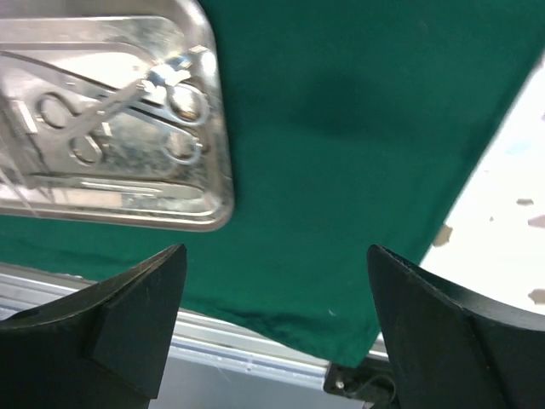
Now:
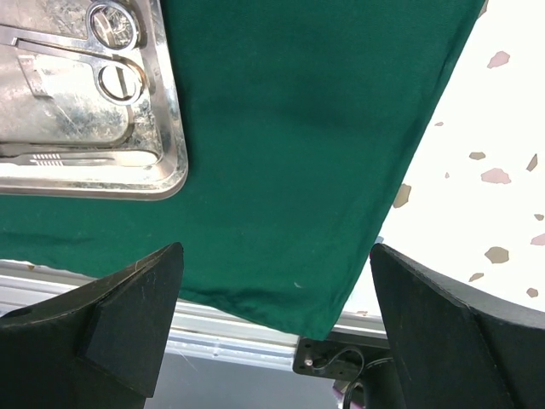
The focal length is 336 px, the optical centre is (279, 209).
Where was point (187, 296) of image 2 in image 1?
[225, 317]
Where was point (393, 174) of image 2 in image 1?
[436, 217]
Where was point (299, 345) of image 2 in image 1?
[331, 368]
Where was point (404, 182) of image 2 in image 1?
[447, 223]
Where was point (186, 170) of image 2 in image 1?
[232, 206]
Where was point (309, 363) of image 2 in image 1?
[340, 385]
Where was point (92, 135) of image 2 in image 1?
[145, 171]
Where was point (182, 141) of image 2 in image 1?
[229, 180]
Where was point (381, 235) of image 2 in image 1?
hidden
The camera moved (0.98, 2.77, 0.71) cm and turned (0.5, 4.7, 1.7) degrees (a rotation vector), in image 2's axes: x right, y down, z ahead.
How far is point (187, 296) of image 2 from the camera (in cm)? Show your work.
Same point in image 1: (225, 317)
Lens distortion: small
Without the rotation = (225, 317) rotated by (-0.5, -4.7, -1.7) degrees = (199, 324)
Disparity in y = 324 - 296 = 28 px
Pixels from centre = 324 - 209 = 115 px
Depth = (focal length × move down - pixels from centre × move ahead) / disparity = (336 × 2.77 - 115 × 0.71) / 28 = (930.72 - 81.65) / 28 = 849.07 / 28 = 30.3 cm
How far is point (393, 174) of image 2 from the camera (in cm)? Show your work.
Same point in image 1: (436, 217)
Lens distortion: small
Without the rotation = (436, 217) rotated by (-0.5, -4.7, -1.7) degrees = (404, 216)
Disparity in y = 216 - 174 = 42 px
Pixels from centre = 216 - 209 = 7 px
Depth = (focal length × move down - pixels from centre × move ahead) / disparity = (336 × 2.77 - 7 × 0.71) / 42 = (930.72 - 4.97) / 42 = 925.75 / 42 = 22.0 cm
